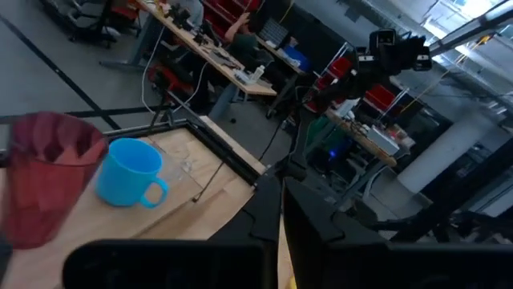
1. Forward gap along the tool axis between gripper tips and the blue cup? (in inches)
13.1 inches
2. L/R offset to the blue cup from the tips? (in inches)
left: 8.7 inches
